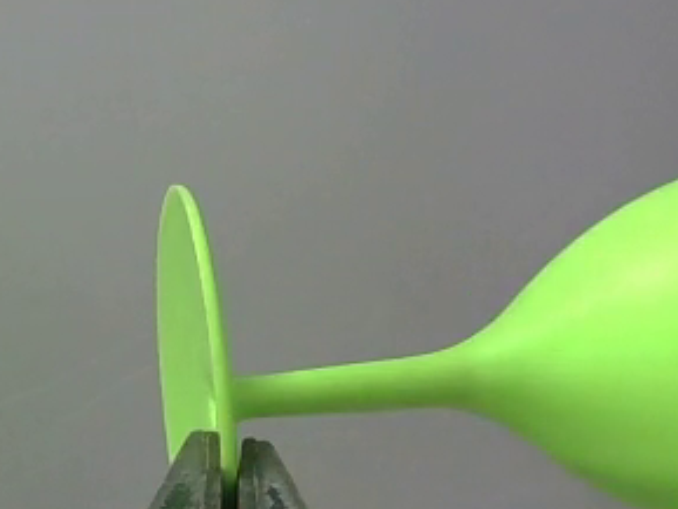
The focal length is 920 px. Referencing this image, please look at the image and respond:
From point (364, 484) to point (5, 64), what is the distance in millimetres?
196

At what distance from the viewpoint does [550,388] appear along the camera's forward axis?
0.529 feet

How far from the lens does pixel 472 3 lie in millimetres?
388

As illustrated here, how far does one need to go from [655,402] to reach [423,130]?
0.234m

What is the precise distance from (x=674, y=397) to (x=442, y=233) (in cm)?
23.2

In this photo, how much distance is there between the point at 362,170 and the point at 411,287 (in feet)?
0.172

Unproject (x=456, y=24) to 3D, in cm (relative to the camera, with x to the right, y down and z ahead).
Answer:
(4.6, -9.1, 38.4)

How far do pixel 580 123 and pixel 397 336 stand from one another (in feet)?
0.456

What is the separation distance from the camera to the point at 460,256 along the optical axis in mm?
392

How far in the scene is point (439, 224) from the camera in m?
0.385

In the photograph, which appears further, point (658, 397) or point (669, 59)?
point (669, 59)

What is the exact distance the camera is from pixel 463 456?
1.228 ft

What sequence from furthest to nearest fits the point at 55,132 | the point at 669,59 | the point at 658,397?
1. the point at 669,59
2. the point at 55,132
3. the point at 658,397

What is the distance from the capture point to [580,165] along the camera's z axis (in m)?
0.438

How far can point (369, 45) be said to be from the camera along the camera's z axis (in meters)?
0.363

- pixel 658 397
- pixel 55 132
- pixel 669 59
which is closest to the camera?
pixel 658 397

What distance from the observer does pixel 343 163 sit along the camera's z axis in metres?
0.359

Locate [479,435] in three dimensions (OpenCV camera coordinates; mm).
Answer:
(58, 75, 383)

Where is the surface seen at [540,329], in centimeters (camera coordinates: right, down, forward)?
(3.5, 1.3, 16.5)

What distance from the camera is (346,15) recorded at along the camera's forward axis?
1.173ft

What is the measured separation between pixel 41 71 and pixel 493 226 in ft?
0.645

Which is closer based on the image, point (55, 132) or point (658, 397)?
point (658, 397)
